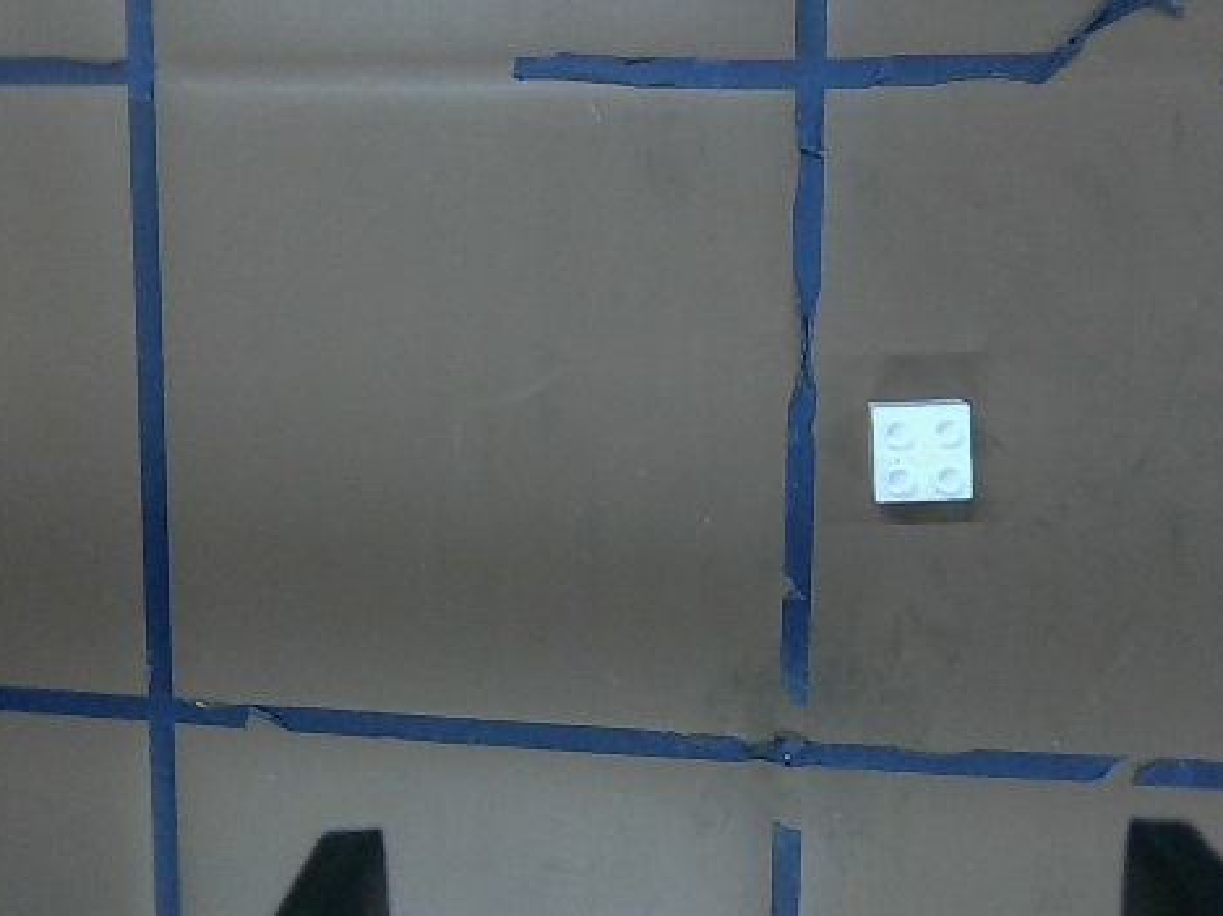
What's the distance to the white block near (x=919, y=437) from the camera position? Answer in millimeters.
400
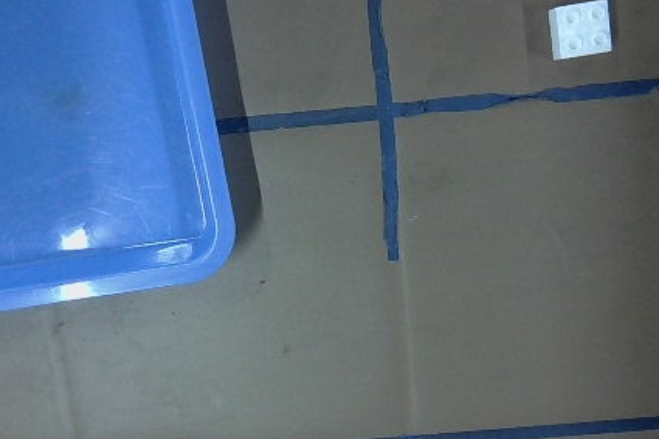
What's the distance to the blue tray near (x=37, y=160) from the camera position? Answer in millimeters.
486
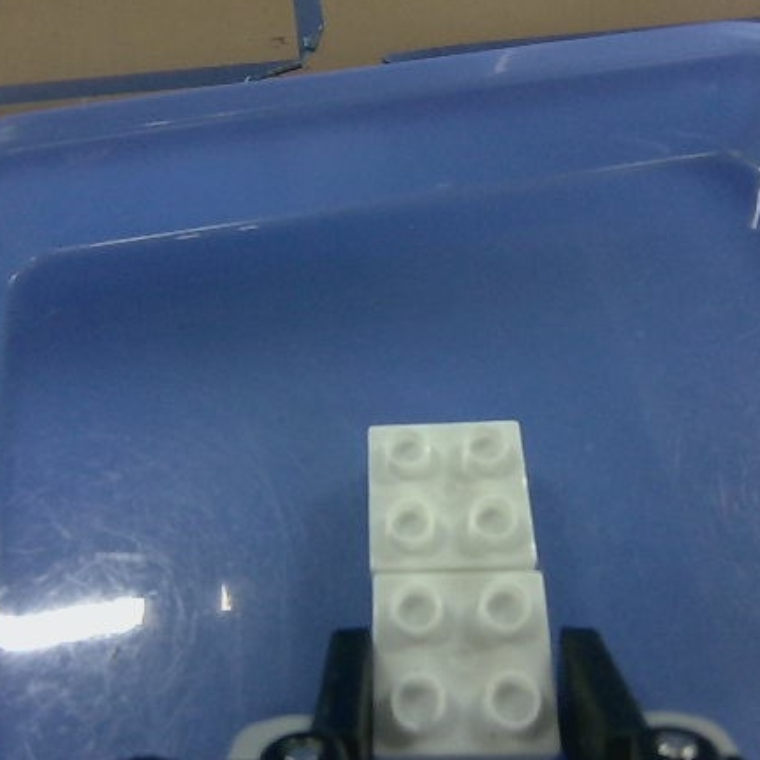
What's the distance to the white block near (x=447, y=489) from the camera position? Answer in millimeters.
166
